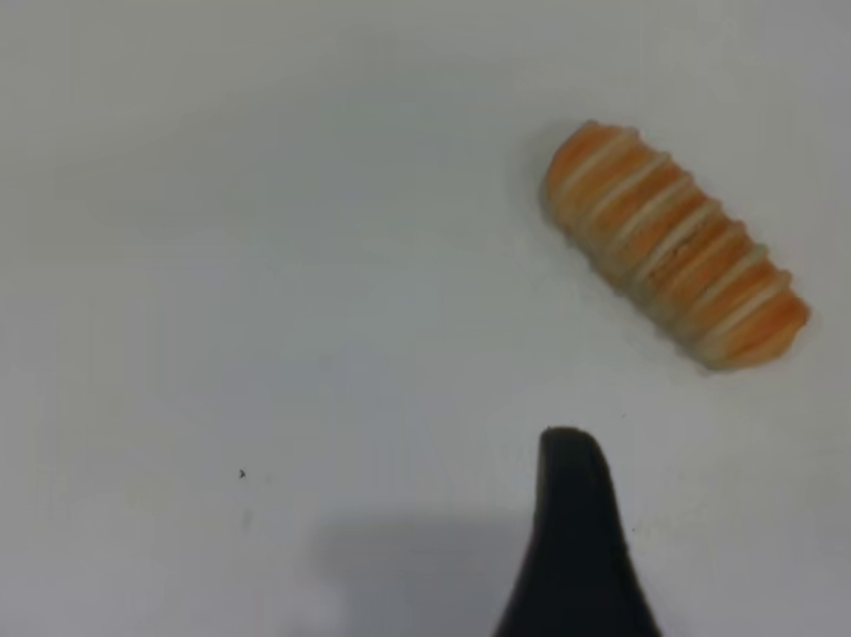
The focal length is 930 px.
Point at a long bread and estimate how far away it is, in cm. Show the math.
Position in the image: (674, 244)
Edge pixels: (560, 145), (782, 354)
Size in pixels = √((782 − 560)² + (354 − 145)²) = 305 px
Real size ≈ 14.8 cm
Distance = focal length × real size ÷ size in pixels = 930 × 14.8 ÷ 305 = 45.1 cm
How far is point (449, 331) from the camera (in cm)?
48.2
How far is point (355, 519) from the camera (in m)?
0.454
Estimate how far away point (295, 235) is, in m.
0.501
